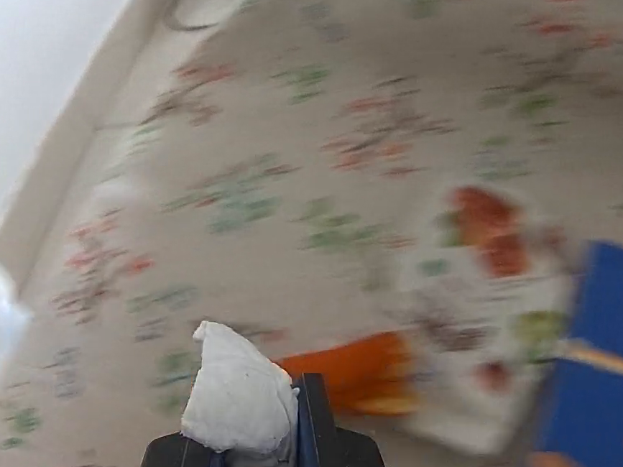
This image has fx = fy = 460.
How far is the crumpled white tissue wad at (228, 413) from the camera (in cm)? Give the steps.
Actual size: about 2.5 cm
Opposite edges: (183, 412), (298, 416)
Apparent size = sqrt((298 - 183)^2 + (416 - 412)^2) = 115 px
Depth = focal length * actual size / apparent size = 460 * 2.5 / 115 = 10.0 cm
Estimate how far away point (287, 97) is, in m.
0.234
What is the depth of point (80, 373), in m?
0.204
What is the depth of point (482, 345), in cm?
14.8
